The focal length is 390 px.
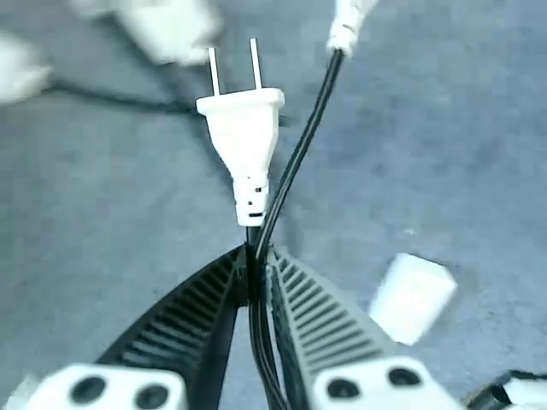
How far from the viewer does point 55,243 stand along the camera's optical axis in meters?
0.244

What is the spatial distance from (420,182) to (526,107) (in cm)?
5.9

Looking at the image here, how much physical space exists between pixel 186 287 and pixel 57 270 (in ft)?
0.604

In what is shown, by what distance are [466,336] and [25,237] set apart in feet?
0.919

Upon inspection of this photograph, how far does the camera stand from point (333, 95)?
7.69 inches

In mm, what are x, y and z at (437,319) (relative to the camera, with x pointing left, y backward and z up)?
(-98, -232, -67)

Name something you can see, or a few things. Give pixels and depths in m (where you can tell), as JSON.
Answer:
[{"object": "white outlet block", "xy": [411, 295], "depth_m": 0.214}, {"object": "white two-prong plug", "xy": [244, 128]}]

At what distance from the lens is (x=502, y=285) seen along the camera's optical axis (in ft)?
0.722

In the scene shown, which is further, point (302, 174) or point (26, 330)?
point (26, 330)

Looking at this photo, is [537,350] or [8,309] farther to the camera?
[8,309]

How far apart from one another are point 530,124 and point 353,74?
3.51 inches

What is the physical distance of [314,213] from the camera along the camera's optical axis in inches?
8.58

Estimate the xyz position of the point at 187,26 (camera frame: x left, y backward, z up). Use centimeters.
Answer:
(3.9, -17.8, 8.3)

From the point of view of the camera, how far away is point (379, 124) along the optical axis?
197 mm

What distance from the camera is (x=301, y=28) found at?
188 mm

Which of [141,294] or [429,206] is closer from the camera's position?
[429,206]

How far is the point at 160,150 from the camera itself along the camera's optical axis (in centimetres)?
21.6

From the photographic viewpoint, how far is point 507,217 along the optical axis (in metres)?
0.206
